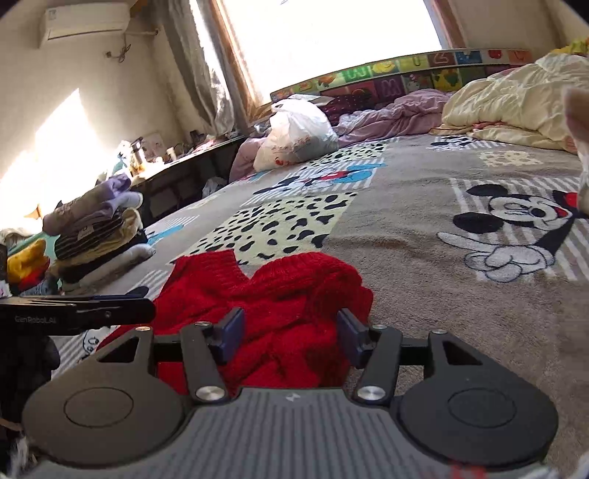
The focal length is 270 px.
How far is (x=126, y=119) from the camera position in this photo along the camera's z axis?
1.696 meters

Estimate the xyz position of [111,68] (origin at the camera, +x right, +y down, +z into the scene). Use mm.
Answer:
(-1447, -1461, 1496)

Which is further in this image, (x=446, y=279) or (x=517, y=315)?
(x=446, y=279)

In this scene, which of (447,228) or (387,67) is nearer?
(447,228)

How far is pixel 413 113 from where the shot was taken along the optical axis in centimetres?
101.2

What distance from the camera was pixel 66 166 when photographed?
132.7 cm

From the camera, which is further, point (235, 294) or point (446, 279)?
point (446, 279)

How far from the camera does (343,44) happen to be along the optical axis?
133.0 cm

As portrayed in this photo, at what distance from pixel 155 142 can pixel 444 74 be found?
6.906ft

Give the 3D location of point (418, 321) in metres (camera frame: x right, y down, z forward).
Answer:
(0.097, 0.055, 0.187)

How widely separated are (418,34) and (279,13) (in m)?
0.920

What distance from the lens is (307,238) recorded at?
0.376 metres

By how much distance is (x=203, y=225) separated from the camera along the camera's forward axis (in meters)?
0.658

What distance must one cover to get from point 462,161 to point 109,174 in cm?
196.2

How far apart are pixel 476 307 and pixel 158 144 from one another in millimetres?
2323

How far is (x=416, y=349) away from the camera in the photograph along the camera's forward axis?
0.273ft

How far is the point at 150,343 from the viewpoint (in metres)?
0.074

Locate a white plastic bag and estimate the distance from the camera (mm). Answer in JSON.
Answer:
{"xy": [298, 133], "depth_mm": 1013}
